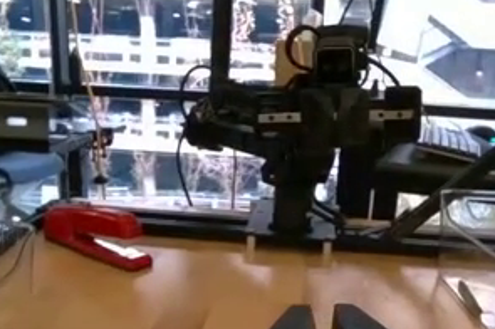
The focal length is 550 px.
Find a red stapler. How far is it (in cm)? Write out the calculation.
Pixel: (74, 222)
Opposite edges: (92, 257), (108, 209)
Size in pixels = sqrt((108 - 92)^2 + (257 - 209)^2) = 51 px
Physical size: about 6.7 cm
Depth = focal length * physical size / size in pixels = 550 * 6.7 / 51 = 72.3 cm
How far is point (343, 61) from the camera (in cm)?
62.0
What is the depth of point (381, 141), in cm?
62.6
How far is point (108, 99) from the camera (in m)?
3.077
